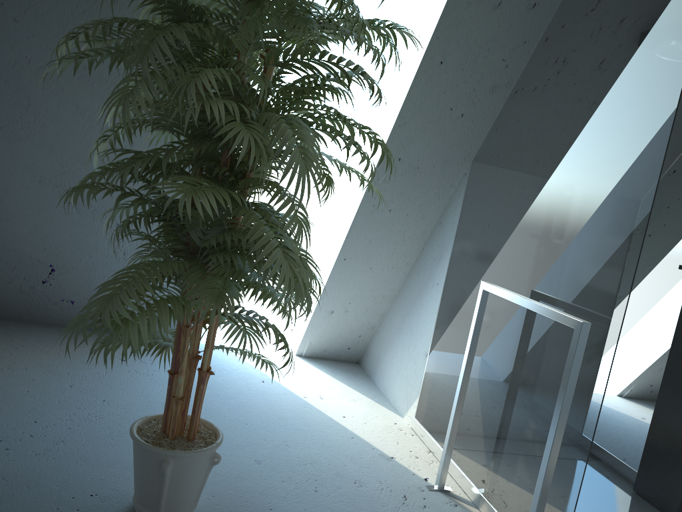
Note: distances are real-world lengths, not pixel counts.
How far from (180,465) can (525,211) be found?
5.09ft

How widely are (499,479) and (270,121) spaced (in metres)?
1.57

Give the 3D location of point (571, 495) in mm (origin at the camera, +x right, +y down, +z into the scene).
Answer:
(708, 735, 1817)

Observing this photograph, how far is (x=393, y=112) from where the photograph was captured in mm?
2720

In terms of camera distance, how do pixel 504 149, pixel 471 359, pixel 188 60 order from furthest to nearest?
pixel 504 149, pixel 471 359, pixel 188 60

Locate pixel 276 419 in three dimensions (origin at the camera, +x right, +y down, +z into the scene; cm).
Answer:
(-30, 76, 276)

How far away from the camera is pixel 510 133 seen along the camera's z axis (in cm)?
254

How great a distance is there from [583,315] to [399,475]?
1044 mm

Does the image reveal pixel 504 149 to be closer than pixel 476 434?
No

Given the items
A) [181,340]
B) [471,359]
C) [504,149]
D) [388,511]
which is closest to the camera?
[181,340]

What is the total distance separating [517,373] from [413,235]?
3.79 ft

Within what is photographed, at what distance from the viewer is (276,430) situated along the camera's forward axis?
263 centimetres

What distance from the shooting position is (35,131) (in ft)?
8.44

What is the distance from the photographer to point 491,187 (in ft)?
8.59

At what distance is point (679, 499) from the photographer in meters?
2.53

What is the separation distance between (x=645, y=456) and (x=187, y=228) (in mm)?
2360

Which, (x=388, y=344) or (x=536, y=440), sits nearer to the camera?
(x=536, y=440)

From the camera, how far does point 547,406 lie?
1998 mm

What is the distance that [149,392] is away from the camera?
2771 mm

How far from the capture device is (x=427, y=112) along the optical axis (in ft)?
8.69

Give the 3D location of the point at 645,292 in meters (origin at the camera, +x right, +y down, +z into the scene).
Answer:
(1.54, 0.18, 2.99)

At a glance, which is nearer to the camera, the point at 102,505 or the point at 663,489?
the point at 102,505

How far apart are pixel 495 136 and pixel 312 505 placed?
1.73 m
